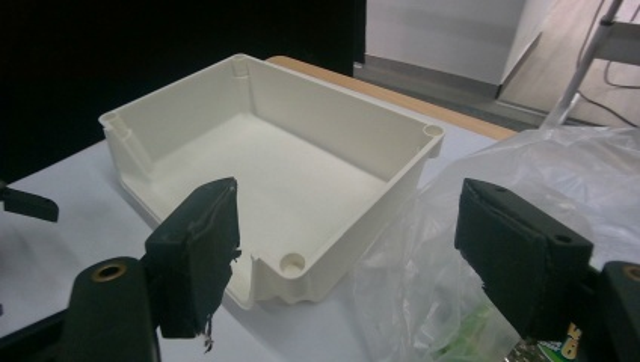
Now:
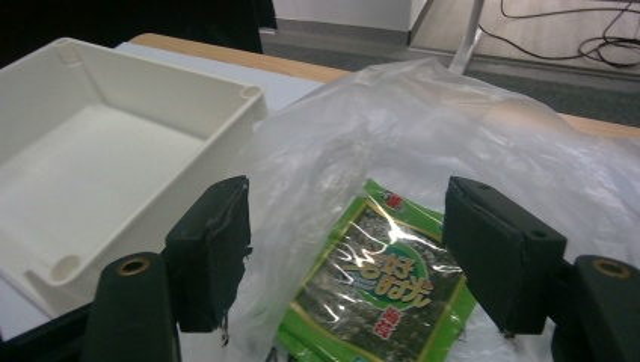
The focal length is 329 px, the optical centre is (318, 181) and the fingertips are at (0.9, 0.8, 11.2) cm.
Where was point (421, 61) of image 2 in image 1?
[617, 129]
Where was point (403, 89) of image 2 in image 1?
[598, 154]
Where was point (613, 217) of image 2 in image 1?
out of view
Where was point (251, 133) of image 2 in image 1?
[423, 168]
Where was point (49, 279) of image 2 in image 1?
[279, 271]
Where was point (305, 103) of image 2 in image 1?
[495, 151]
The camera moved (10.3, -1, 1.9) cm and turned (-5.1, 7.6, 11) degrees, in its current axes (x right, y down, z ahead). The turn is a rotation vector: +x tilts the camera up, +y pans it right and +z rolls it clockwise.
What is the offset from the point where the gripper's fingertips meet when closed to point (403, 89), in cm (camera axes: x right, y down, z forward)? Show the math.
Same point in image 1: (598, 154)
Lens distortion: small
Corrected for the turn = (598, 154) rotated by (5.1, -7.6, -11) degrees = (522, 83)
Parallax in x = 522 - 403 = 119 px
Pixels from centre = 522 - 318 = 204 px
Depth = (focal length * move right - pixels from centre * move ahead) / parallax = (329 * 10.3 - 204 * 1.9) / 119 = (3388.7 - 387.6) / 119 = 3001.1 / 119 = 25.2 cm
Right of the camera = (x - centre x) * depth / focal length = (403 - 318) * 25.2 / 329 = 6.5 cm
Down from the camera = (y - centre y) * depth / focal length = (89 - 181) * 25.2 / 329 = -7.0 cm
Offset = (right, down, depth) - fingertips = (6.5, -7.0, 25.2) - (0.9, 0.8, 11.2) = (5.6, -7.8, 14.0) cm
Is that point where the fingertips would close? no
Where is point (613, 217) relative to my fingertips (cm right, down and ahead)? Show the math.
Same point in image 1: out of view, so can't triangulate
Estimated depth ~ 19.5 cm
Right of the camera ~ 17.7 cm
Down from the camera ~ 2.2 cm
Offset = (right, down, depth) - fingertips = (17.7, 2.2, 19.5) - (0.9, 0.8, 11.2) = (16.8, 1.4, 8.3) cm
Is that point where the fingertips would close? no
